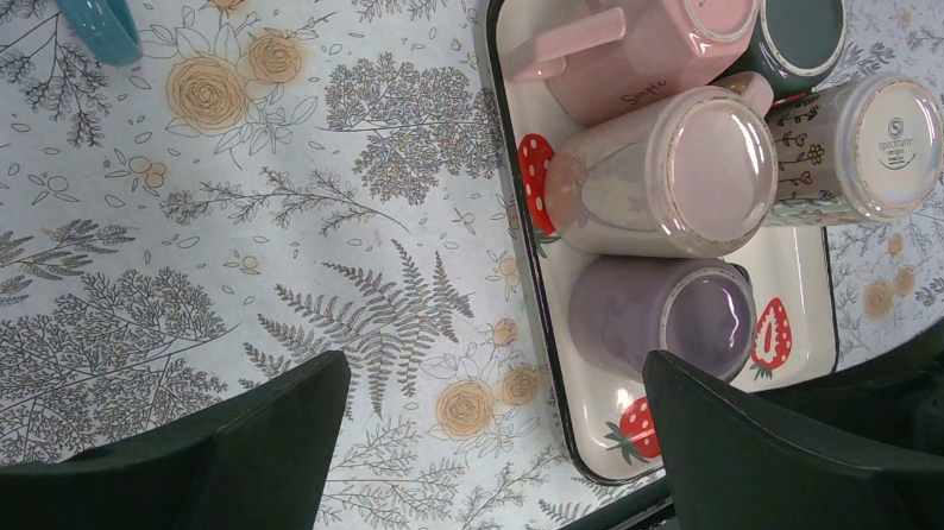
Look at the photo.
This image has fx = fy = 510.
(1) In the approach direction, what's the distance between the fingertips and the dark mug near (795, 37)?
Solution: 225 mm
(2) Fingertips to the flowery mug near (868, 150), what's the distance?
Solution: 271 mm
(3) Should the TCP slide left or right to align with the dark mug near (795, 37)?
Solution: right
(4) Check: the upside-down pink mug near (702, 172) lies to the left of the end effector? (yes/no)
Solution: no
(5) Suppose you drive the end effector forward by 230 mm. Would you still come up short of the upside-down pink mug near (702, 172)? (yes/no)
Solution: no
